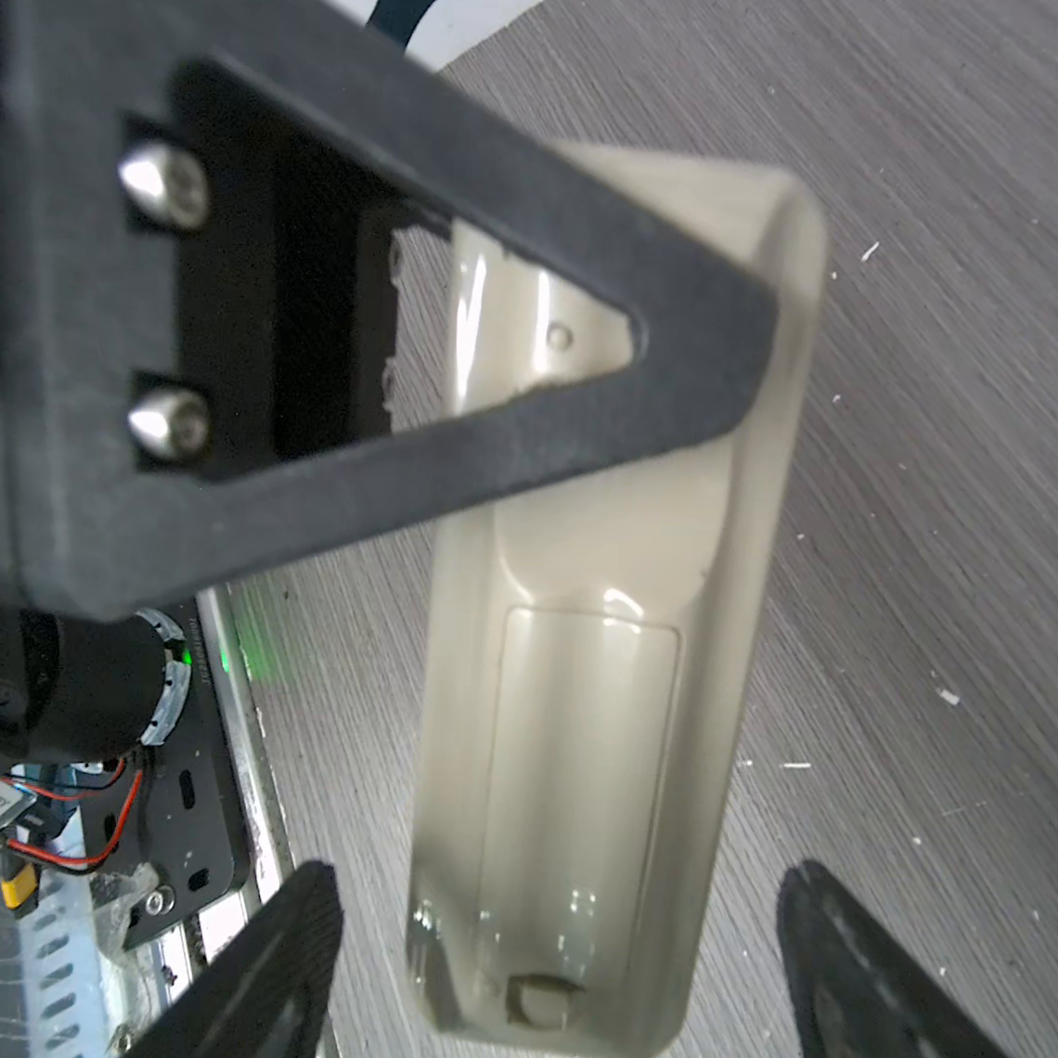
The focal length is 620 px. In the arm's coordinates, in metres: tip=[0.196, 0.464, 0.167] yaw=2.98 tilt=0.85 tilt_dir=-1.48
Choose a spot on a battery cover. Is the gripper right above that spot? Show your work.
Battery cover: pixel (587, 742)
Going straight down, the gripper lands at: (554, 892)
Error right in the image ≈ 0.009 m
Error up in the image ≈ 0.020 m
Image right, in the arm's axes = (cos(yaw), sin(yaw)) = (cos(2.98), sin(2.98)) = (-0.987, 0.161)
Image up, in the arm's axes = (-sin(yaw), cos(yaw)) = (-0.161, -0.987)
Move = error right × image right + error up × image up = 0.009 × (-0.987, 0.161) + 0.020 × (-0.161, -0.987) = (-0.012, -0.018) m
Goal = tip + move = (0.196, 0.464) + (-0.012, -0.018) = (0.184, 0.446) m
Distance to move = √((-0.012)² + (-0.018)²) = 0.022 m
Lined up (within 0.02 m)? 0.022 ≥ 0.02, so no
